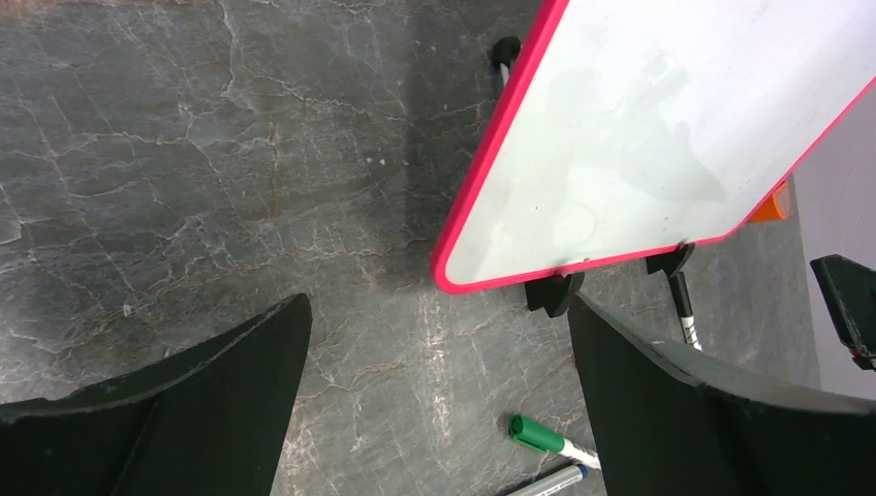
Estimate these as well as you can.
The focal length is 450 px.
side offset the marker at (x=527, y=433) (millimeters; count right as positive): +48
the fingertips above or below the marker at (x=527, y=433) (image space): above
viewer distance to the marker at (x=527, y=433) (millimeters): 250
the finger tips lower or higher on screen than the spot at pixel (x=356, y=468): higher
